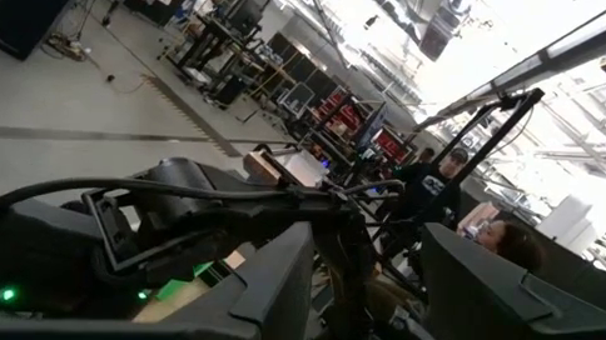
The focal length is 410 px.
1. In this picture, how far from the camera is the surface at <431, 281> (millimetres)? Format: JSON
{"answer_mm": 95}
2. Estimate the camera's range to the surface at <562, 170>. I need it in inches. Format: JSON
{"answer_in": 169.3}
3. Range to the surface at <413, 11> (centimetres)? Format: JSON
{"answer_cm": 468.5}
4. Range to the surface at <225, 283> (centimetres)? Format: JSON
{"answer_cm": 7.2}
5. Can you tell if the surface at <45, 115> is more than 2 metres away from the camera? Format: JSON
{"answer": true}
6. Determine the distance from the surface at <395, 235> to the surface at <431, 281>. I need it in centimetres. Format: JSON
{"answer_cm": 188.3}
